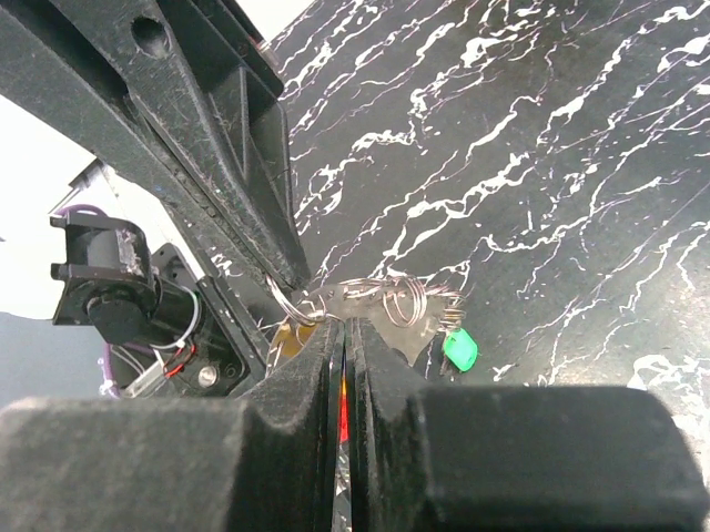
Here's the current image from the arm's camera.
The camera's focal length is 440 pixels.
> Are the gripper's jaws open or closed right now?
The gripper's jaws look closed, or very nearly so.
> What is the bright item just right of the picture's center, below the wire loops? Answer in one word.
Key
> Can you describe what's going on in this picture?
A dark gripper reaches in from the bottom of the view towards a bunch of metal rings and keys, one with a green head. Another black mechanical part comes down from the upper left, with its tip by the rings. Behind them is a black surface with white marble-like veins, and a black device with wires sits on the left.
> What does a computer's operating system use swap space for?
Extra memory space on the disk
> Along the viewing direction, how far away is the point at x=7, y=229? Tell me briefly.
The point at x=7, y=229 is at a depth of 29.7 centimeters.
